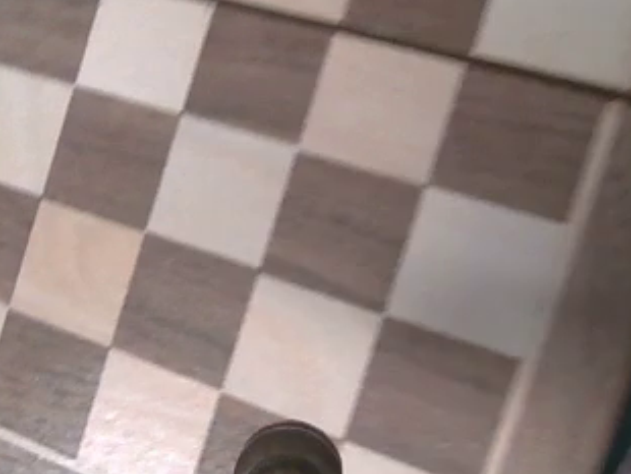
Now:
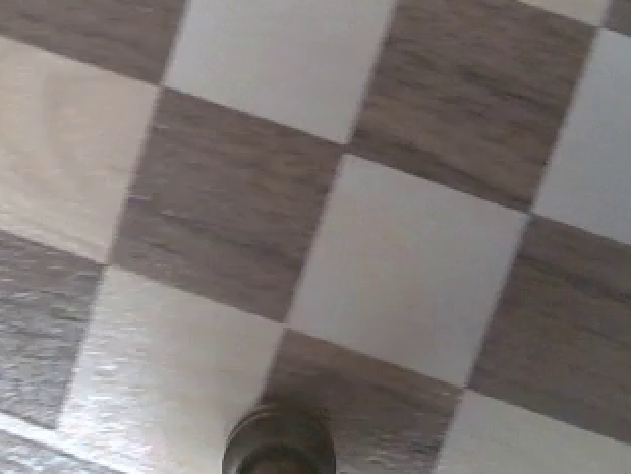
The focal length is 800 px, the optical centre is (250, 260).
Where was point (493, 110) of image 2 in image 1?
[355, 244]
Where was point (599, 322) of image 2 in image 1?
[437, 393]
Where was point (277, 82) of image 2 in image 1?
[216, 228]
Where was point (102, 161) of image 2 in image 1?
[109, 280]
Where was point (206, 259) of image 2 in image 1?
[171, 344]
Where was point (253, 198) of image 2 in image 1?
[200, 304]
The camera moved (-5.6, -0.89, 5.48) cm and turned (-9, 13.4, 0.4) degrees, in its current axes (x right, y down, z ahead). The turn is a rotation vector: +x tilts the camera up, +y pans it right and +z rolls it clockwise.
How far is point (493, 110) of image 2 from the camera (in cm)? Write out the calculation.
In image 1: (355, 244)
Lens distortion: small
Without the rotation = (355, 244) rotated by (9, -13.4, -0.4) degrees = (166, 116)
Shift in x = 166 − 493 = -327 px
Pixels from centre = 166 − 250 = -84 px
Depth = (focal length × move right − pixels from centre × move ahead) / shift = (800 × (-5.6) − (-84) × 5.48) / (-327) = (-4480 − (-460.32)) / (-327) = -4019.68 / (-327) = 12.3 cm
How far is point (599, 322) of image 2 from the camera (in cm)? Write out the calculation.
In image 1: (437, 393)
Lens distortion: small
Without the rotation = (437, 393) rotated by (9, -13.4, -0.4) degrees = (246, 263)
Shift in x = 246 − 599 = -353 px
Pixels from centre = 246 − 250 = -4 px
Depth = (focal length × move right − pixels from centre × move ahead) / shift = (800 × (-5.6) − (-4) × 5.48) / (-353) = (-4480 − (-21.92)) / (-353) = -4458.08 / (-353) = 12.6 cm
